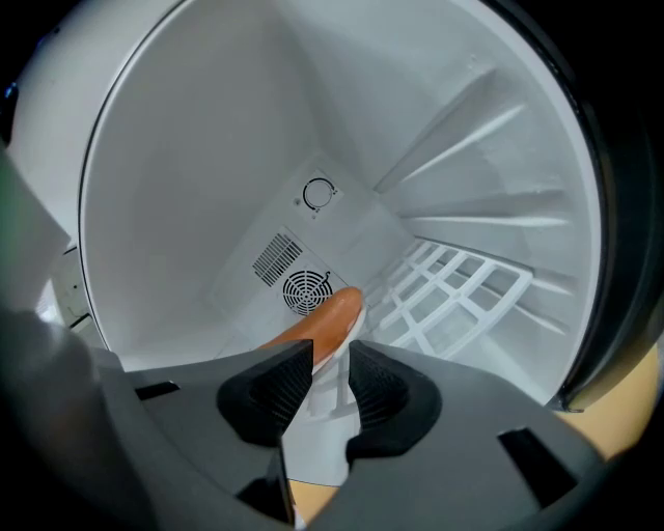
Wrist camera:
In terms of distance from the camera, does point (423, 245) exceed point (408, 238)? no
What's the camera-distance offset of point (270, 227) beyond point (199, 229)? approximately 9.5 cm
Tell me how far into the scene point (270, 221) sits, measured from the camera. approximately 22.2 cm
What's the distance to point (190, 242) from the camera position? approximately 12.9 cm
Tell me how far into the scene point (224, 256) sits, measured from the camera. approximately 22.6 cm
